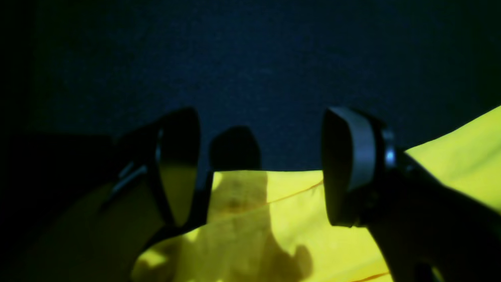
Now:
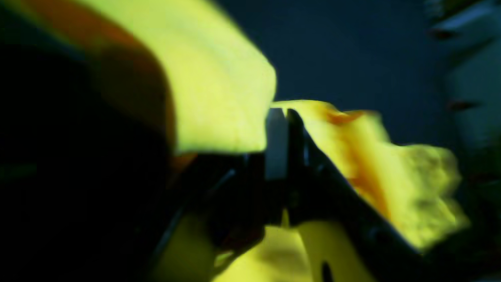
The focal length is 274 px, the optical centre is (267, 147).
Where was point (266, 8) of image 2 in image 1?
[420, 7]
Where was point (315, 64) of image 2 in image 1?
[488, 64]
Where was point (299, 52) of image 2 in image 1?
[466, 53]
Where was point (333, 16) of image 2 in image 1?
out of view
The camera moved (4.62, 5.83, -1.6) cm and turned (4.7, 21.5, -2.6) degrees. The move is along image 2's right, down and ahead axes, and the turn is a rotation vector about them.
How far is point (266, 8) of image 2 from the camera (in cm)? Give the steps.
Match in image 1: (420, 7)
Lens distortion: small
With the camera's turn undone = (420, 7) rotated by (-4.7, -21.5, 2.6) degrees = (306, 53)
Shift in y = 53 - 8 = 45 px
Pixels from centre = 53 - 147 = -94 px
Depth = (focal length * move down - pixels from centre * move ahead) / shift = (274 * 5.83 - (-94) * (-1.6)) / 45 = (1597.42 - 150.4) / 45 = 1447.02 / 45 = 32.2 cm
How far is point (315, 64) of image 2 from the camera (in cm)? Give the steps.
Match in image 1: (488, 64)
Lens distortion: small
With the camera's turn undone = (488, 64) rotated by (-4.7, -21.5, 2.6) degrees = (353, 107)
Shift in y = 107 - 64 = 43 px
Pixels from centre = 107 - 147 = -40 px
Depth = (focal length * move down - pixels from centre * move ahead) / shift = (274 * 5.83 - (-40) * (-1.6)) / 43 = (1597.42 - 64) / 43 = 1533.42 / 43 = 35.7 cm
